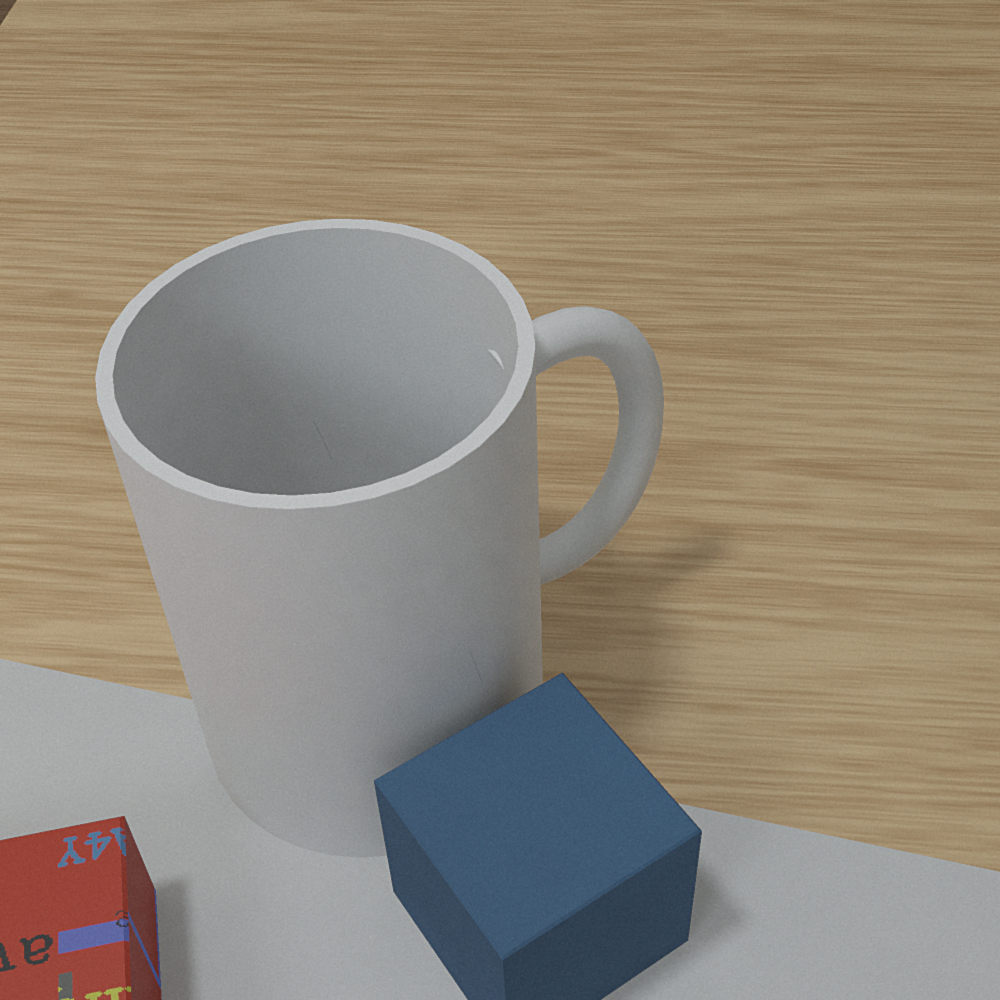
Input: nearer the camera? the block at (539, 852) or the spot at pixel (29, 233)
Output: the block at (539, 852)
Input: nearer the camera? the spot at pixel (105, 397) or the spot at pixel (598, 354)
Output: the spot at pixel (105, 397)
Input: nearer the camera? the spot at pixel (633, 748) or the spot at pixel (124, 414)
Output: the spot at pixel (124, 414)
